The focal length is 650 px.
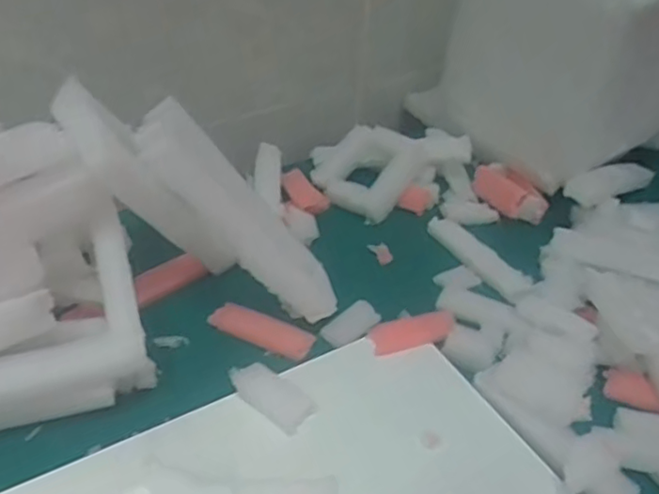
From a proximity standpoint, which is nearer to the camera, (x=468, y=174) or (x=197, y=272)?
(x=197, y=272)

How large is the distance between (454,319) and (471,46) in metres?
0.32

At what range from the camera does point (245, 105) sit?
0.74m

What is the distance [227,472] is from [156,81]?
405mm

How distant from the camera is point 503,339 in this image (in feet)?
1.80

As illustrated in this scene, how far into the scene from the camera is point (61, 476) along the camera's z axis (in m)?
0.44

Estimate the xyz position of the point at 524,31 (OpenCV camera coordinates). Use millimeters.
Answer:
(188, -208, 624)

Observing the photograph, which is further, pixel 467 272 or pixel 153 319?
pixel 467 272

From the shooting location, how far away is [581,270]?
0.60m

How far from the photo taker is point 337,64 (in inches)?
31.19

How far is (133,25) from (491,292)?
42.5 cm

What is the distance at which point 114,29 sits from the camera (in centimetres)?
62.1

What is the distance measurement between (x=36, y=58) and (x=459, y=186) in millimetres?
450

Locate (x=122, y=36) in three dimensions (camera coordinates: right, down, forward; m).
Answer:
(-0.199, -0.203, 0.627)

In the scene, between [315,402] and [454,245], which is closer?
[315,402]

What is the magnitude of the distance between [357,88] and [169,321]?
41.1cm

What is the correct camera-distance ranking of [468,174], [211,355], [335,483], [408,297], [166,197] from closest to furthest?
[335,483] < [166,197] < [211,355] < [408,297] < [468,174]

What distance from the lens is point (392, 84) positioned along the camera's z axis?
83.2 centimetres

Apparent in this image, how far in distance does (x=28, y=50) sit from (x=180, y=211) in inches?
9.33

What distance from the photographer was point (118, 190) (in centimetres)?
45.4

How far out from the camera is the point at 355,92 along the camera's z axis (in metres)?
0.82

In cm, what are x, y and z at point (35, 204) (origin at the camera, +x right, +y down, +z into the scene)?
(-19.0, -2.8, 42.2)

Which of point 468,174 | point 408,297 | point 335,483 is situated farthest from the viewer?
point 468,174
